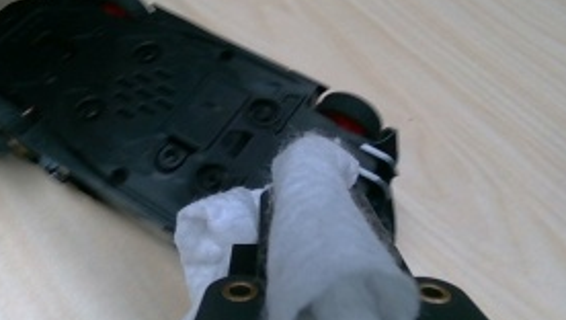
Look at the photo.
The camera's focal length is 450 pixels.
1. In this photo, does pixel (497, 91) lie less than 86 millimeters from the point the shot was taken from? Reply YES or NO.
NO.
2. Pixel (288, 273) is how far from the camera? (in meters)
Approx. 0.07 meters.
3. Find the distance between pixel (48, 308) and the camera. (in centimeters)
Approx. 13 centimeters.
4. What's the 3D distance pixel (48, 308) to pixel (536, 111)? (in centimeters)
Approx. 21 centimeters.
